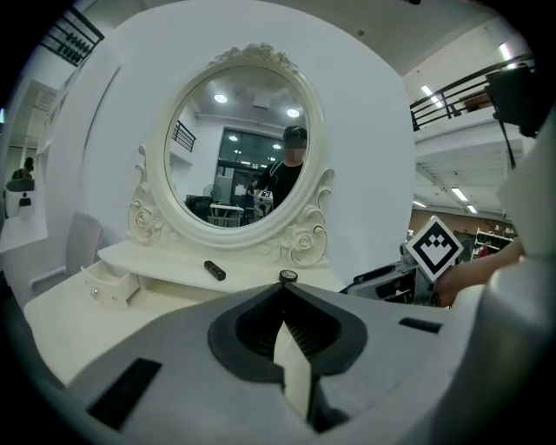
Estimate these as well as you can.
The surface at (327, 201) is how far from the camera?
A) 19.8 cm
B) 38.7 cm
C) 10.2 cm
B
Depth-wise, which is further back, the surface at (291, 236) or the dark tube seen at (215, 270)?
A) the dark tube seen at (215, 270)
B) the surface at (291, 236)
B
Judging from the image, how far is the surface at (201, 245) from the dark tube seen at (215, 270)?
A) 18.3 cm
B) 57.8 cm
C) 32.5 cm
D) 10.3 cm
D
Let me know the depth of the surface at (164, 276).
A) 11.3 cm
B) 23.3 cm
B
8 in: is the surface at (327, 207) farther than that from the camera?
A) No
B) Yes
B
